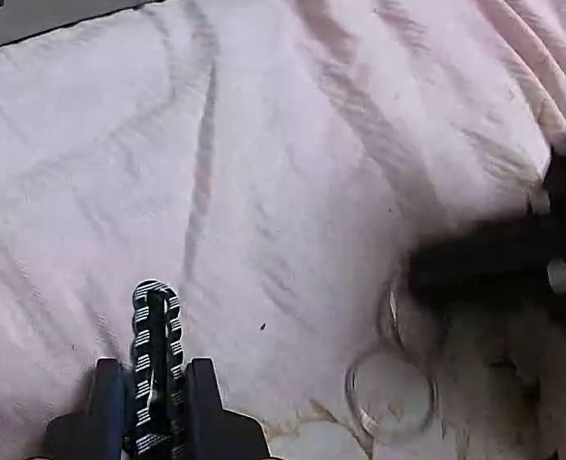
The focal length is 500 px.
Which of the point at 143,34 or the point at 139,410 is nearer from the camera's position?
the point at 139,410

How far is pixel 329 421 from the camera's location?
123mm

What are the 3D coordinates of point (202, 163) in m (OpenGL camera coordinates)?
(-0.025, 0.021, -0.156)

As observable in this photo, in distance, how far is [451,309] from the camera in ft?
0.520

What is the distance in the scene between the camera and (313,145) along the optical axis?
0.178m

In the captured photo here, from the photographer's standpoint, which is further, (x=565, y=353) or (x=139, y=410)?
(x=565, y=353)

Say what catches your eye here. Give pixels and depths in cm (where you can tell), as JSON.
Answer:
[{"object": "black-and-white striped bracelet", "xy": [157, 344]}, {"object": "grey tray", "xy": [62, 9], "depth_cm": 16.7}]

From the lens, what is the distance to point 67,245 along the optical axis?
12.3 cm

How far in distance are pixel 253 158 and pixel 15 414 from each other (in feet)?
0.355

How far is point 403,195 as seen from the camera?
7.08 inches

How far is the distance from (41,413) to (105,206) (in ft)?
0.202

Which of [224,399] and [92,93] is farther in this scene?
[92,93]

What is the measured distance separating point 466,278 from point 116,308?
10.1 cm

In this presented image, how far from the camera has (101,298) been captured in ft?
0.390

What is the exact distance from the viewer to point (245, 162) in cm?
16.2

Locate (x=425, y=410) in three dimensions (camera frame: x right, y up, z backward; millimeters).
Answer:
(44, -50, -134)

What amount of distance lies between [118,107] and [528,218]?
0.138 metres

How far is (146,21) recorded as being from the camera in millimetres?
192
